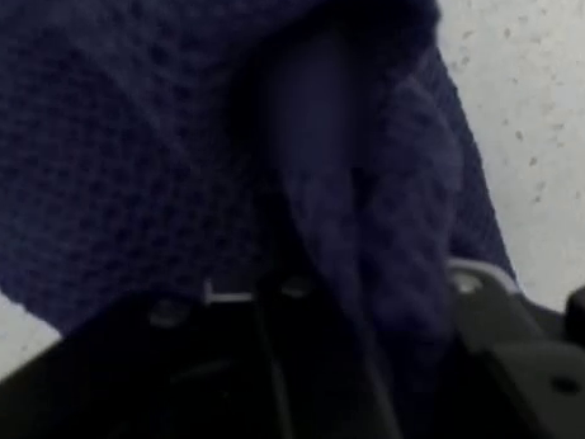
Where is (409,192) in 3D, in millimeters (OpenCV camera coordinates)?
(16, -4, 132)

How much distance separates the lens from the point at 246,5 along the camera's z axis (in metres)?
0.123

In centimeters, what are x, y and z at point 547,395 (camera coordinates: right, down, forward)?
(2.5, 1.8, 10.1)

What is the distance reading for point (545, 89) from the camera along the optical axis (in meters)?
0.285

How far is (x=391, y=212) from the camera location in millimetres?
130

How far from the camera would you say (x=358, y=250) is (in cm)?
12.8

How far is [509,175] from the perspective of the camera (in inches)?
11.89

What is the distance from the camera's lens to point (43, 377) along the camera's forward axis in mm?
106

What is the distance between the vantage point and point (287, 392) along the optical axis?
3.88 inches

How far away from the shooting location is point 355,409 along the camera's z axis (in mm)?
96

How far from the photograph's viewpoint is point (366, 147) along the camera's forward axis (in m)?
0.135
